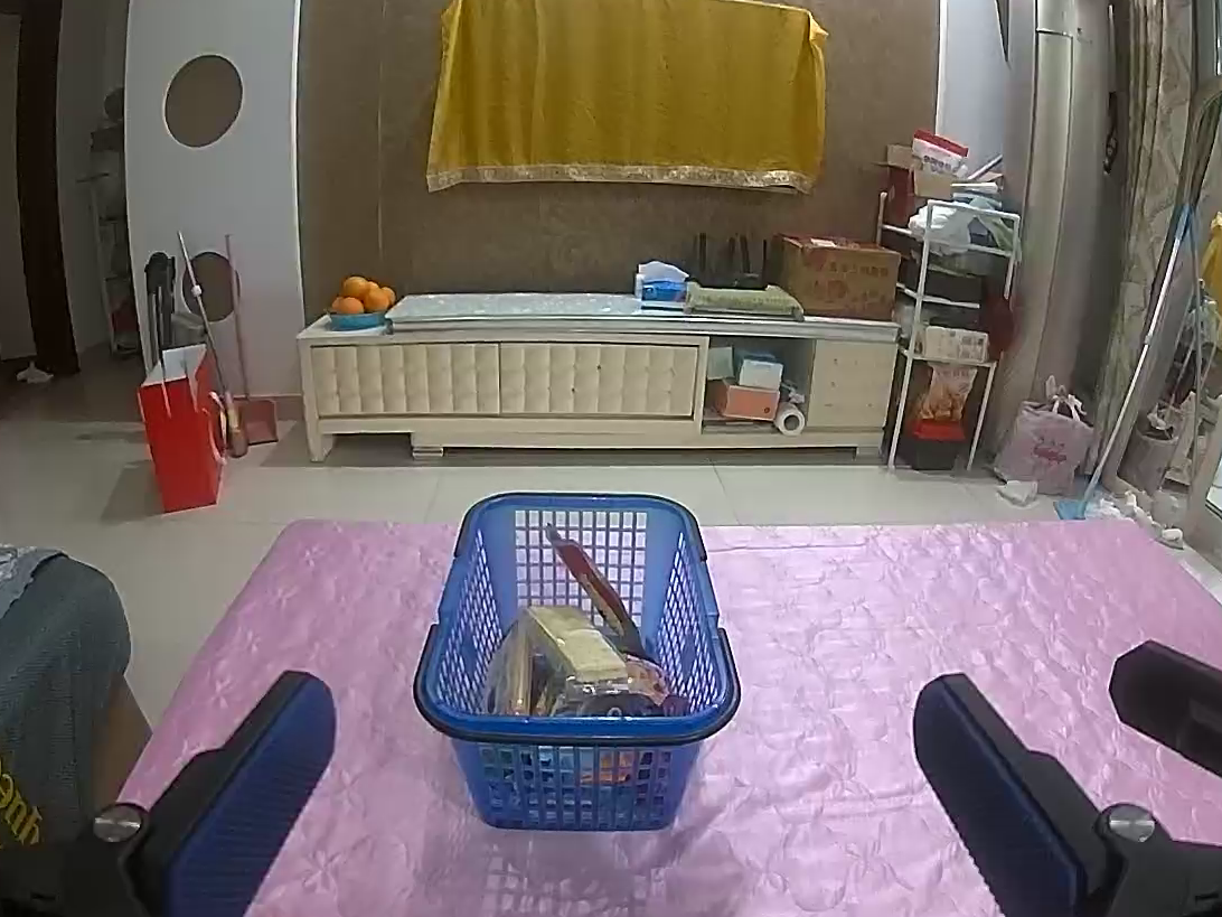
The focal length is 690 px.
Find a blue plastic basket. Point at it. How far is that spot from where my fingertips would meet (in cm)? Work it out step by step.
Where the fingertips would meet: pixel (618, 650), depth: about 13.1 cm
Blue plastic basket: pixel (532, 770), depth: about 35.8 cm
Forward = object depth - fingertip depth = 35.8 - 13.1 = 22.7 cm
Right of the fingertips: about -4.9 cm
Down from the fingertips: about 13.3 cm
Distance = sqrt(forward^2 + right^2 + down^2) = sqrt(22.7^2 + (-4.9)^2 + 13.3^2) = 26.8 cm
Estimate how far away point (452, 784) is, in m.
0.425
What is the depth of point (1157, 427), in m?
1.863
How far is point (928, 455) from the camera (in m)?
1.908
